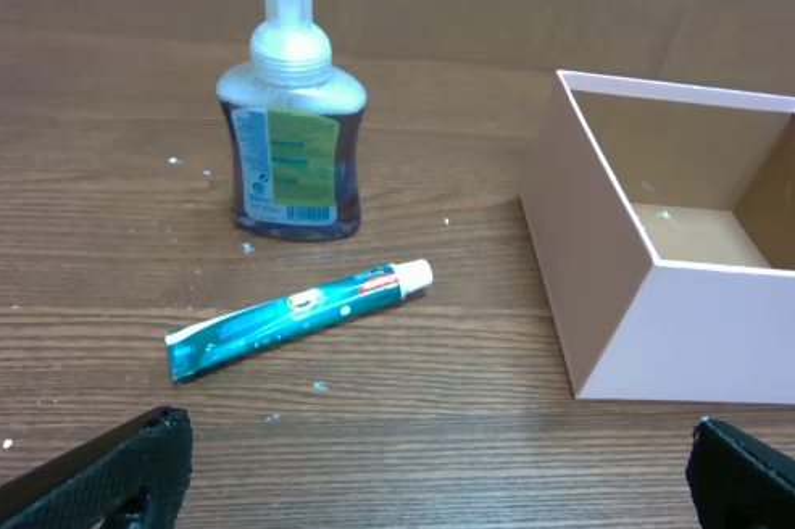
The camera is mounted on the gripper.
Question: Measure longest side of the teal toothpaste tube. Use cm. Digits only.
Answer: 14.5

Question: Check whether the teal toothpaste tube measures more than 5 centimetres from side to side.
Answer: no

